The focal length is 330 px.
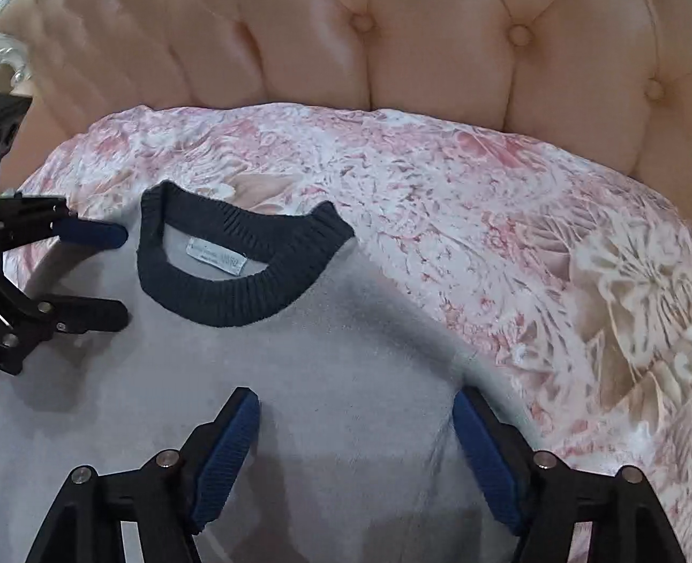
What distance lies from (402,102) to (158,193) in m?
0.238

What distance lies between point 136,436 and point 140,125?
1.352ft

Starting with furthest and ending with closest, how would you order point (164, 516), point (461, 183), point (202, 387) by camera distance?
point (461, 183), point (202, 387), point (164, 516)

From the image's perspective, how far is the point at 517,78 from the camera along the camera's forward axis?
0.717 ft

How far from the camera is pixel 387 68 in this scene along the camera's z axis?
266mm

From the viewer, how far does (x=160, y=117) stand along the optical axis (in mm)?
353

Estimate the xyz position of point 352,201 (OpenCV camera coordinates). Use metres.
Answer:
(0.003, -0.046, 0.188)

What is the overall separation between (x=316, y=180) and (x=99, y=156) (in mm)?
353

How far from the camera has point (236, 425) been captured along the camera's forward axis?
0.089 m

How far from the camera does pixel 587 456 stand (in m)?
0.095

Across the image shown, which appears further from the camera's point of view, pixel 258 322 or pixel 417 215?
pixel 417 215

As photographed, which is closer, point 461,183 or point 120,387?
point 120,387

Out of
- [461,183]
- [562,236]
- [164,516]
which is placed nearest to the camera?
[164,516]

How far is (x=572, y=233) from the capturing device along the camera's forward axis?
158 mm

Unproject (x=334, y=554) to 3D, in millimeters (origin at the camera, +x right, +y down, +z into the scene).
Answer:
(-5, 94, 85)

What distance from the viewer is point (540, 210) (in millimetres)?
171

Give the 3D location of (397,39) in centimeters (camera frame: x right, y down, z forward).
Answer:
(4.4, -21.8, 23.6)

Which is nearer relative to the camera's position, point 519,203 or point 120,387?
point 120,387

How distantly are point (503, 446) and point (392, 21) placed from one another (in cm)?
31.2

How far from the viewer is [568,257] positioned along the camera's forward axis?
0.491 feet

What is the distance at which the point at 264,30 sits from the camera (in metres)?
0.264

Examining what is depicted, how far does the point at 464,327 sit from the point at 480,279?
0.091ft

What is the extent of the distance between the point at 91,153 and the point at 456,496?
544 mm
